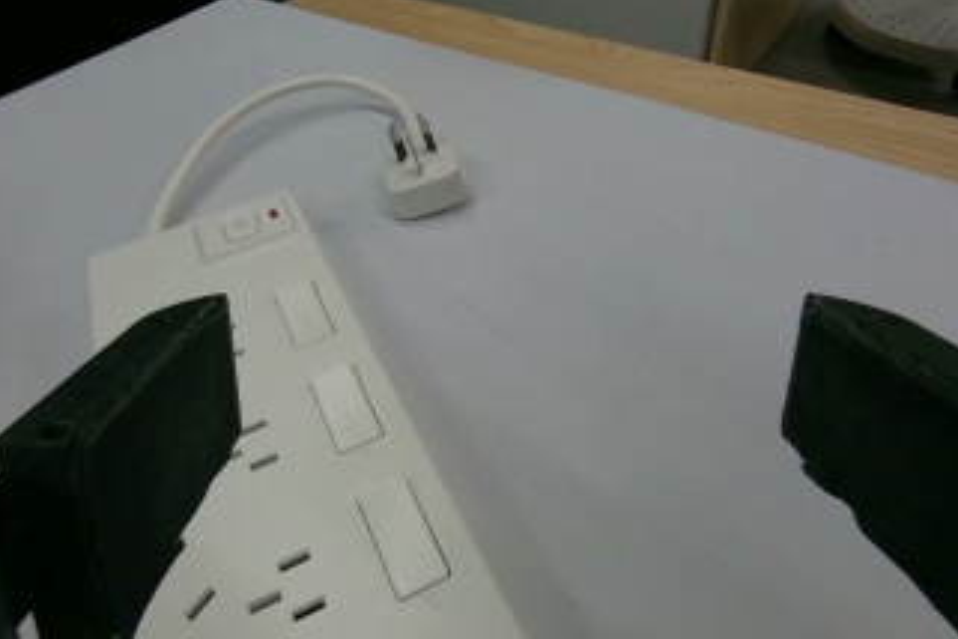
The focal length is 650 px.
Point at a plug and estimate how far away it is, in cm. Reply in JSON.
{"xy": [425, 183], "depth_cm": 27.7}
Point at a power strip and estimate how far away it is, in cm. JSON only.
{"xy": [332, 553], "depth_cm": 15.8}
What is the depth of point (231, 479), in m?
0.176
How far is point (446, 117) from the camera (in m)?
0.352
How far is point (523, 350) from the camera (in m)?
0.230
